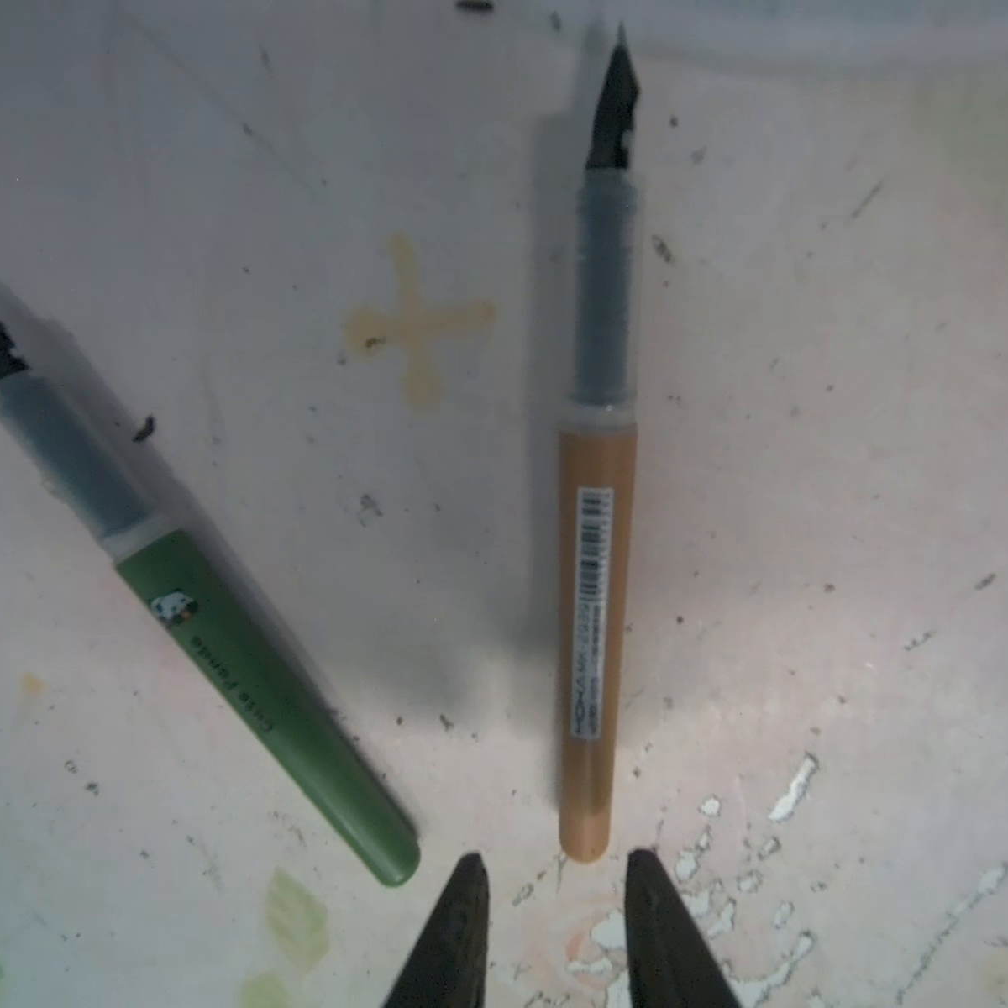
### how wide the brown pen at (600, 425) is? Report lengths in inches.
0.5 inches

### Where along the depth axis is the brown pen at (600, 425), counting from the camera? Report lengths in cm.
Depth: 8.3 centimetres.

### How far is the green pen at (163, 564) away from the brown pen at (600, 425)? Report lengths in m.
Roughly 0.079 metres in a straight line.

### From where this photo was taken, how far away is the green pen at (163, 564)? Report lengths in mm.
99 millimetres or so.

